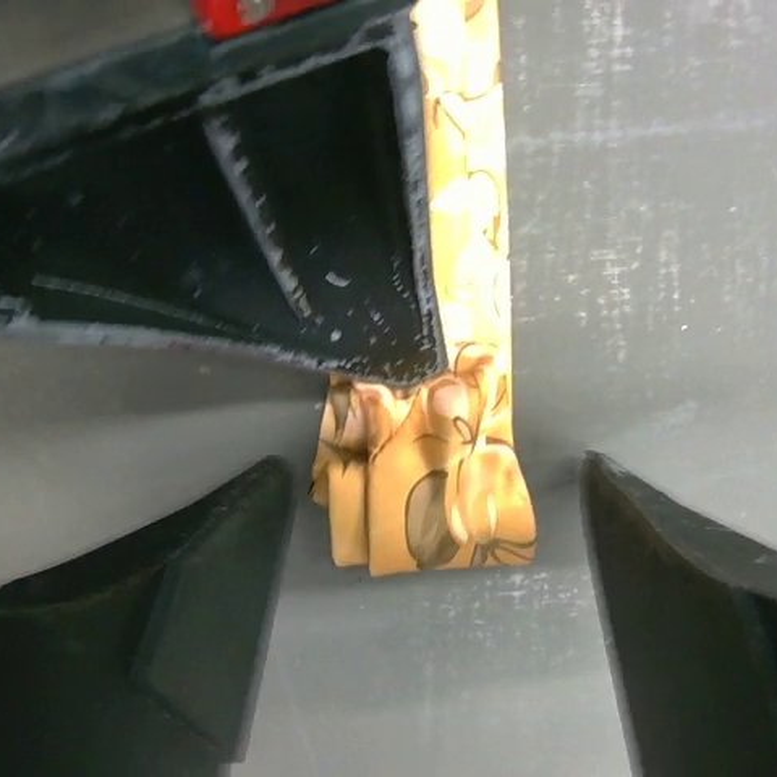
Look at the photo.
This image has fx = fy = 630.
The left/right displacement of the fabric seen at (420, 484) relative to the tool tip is 0.3 centimetres left.
